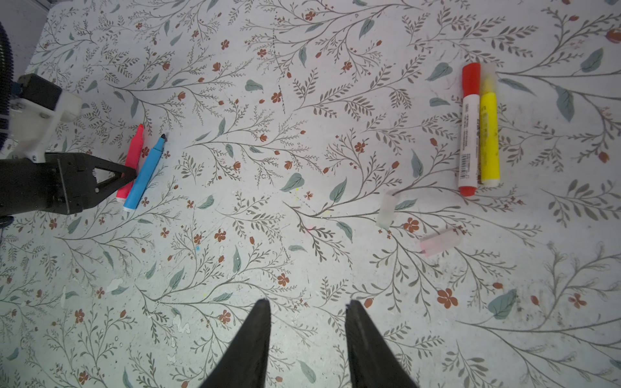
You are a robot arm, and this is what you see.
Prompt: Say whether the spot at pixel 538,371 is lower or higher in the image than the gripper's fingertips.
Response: lower

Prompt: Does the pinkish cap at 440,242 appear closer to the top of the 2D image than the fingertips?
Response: yes

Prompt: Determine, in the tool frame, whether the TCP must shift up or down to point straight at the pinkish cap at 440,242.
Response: down

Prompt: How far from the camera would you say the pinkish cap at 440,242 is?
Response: 228 mm

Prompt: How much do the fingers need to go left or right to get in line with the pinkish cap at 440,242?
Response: 141 mm to the right

